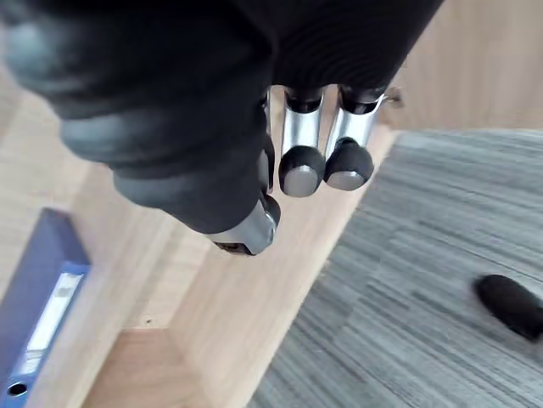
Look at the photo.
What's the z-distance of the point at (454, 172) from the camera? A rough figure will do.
22 in
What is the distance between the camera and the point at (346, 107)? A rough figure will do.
4 in
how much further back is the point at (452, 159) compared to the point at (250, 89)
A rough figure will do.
20 in
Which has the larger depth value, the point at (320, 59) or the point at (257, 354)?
the point at (257, 354)
